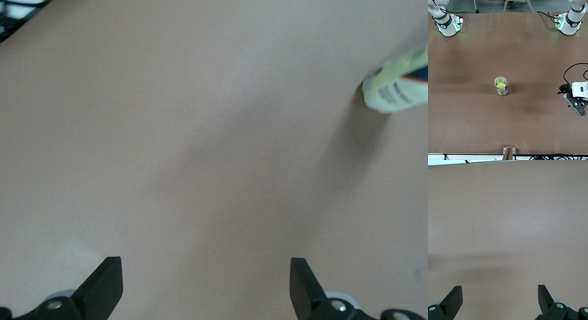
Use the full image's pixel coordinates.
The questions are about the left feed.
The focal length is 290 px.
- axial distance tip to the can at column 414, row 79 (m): 0.221
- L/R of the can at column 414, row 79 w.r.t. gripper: right
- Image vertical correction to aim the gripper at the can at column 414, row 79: up
